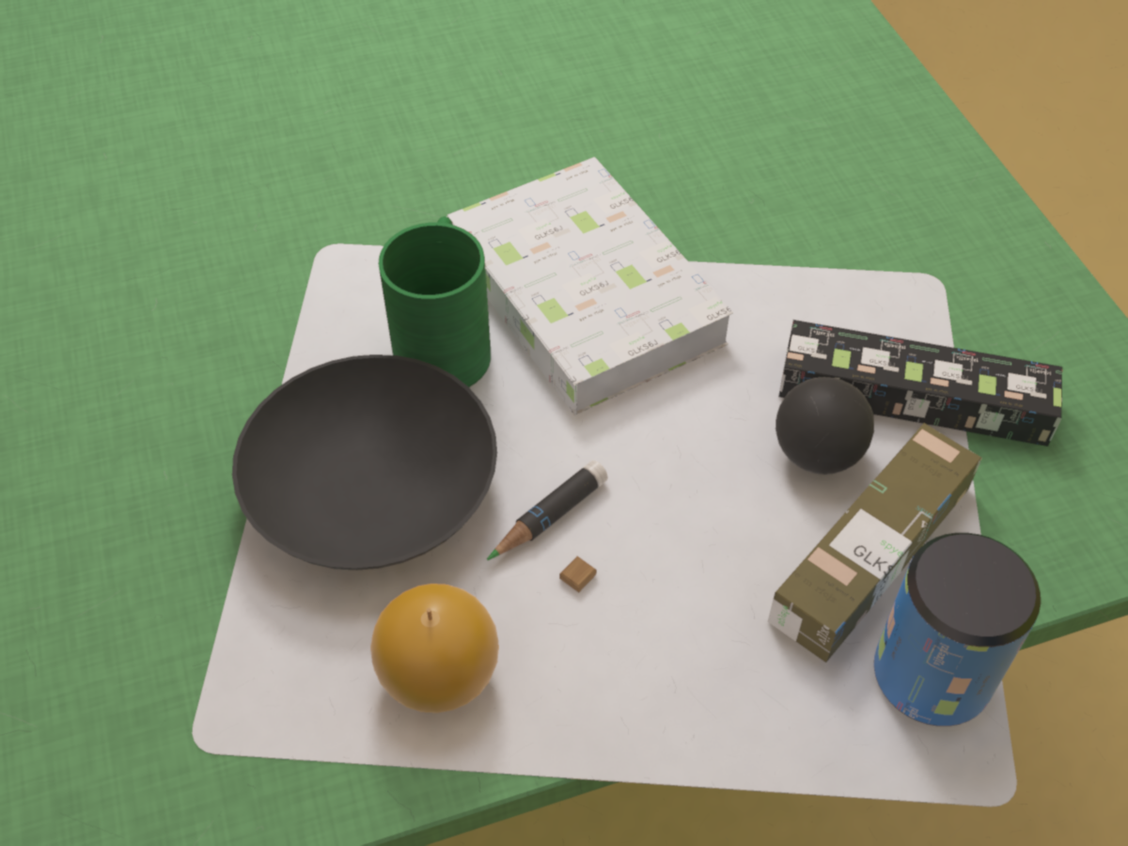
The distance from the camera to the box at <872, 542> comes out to 83.8 centimeters.
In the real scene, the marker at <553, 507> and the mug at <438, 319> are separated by 15.0 centimeters, point to point.
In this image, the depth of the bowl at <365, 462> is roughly 92.0 centimeters.
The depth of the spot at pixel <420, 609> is 77.2 centimeters.
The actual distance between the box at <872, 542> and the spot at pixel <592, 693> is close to 20.2 centimeters.
